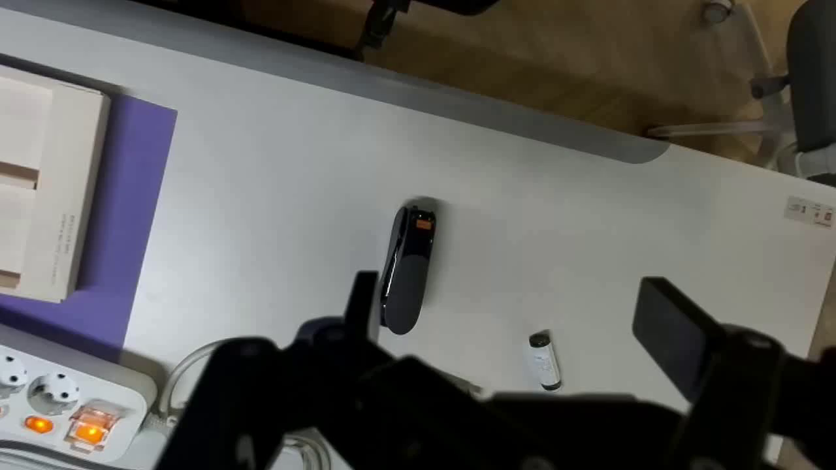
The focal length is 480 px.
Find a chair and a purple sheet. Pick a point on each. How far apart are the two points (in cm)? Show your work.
Chair: at (810, 78), depth ~ 81.6 cm
Purple sheet: at (127, 215), depth ~ 44.4 cm
Difference across the image ~ 96.7 cm
Depth difference = 81.6 - 44.4 = 37.2 cm
Distance = sqrt(difference across the image**2 + depth difference**2) = sqrt(96.7**2 + 37.2**2) = 103.6 cm
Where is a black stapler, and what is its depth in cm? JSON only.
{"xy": [411, 274], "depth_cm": 46.4}
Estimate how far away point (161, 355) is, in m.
0.470
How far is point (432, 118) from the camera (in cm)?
50.4
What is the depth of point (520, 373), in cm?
57.2
